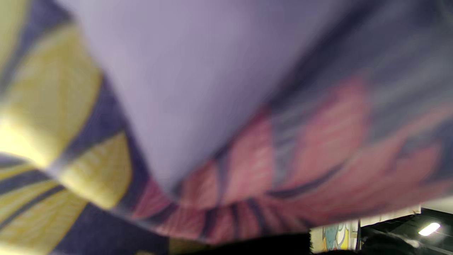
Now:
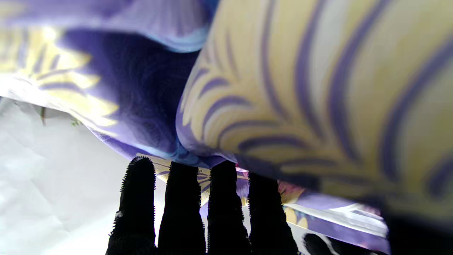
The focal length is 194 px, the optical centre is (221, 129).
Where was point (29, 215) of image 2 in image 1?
out of view
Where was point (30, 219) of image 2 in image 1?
out of view
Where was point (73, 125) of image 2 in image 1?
out of view
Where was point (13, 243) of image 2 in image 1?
out of view
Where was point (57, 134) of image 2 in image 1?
out of view
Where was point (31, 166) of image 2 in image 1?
out of view
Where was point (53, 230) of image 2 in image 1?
out of view
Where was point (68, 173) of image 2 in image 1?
out of view
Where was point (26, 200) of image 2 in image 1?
out of view
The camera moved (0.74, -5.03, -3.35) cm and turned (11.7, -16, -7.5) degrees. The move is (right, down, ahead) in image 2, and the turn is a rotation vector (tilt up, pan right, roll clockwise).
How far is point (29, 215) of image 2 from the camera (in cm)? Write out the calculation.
In image 1: out of view, so can't triangulate
Depth by eye ≈ 51.3 cm
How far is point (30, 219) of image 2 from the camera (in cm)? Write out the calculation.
In image 1: out of view, so can't triangulate
Depth by eye ≈ 51.1 cm
